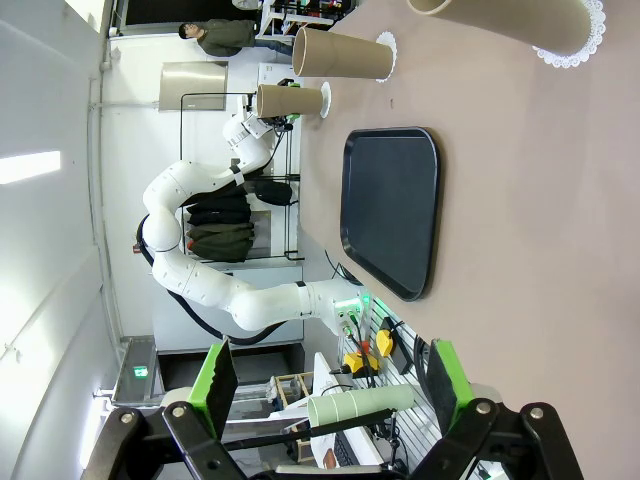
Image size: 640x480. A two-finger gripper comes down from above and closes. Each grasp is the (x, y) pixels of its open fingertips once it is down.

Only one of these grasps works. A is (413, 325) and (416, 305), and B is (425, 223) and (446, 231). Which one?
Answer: B

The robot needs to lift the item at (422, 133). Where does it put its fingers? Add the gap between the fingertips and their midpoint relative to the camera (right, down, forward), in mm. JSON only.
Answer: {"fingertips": [[426, 215], [446, 226]], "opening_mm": 50, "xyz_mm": [156, -46, 480]}

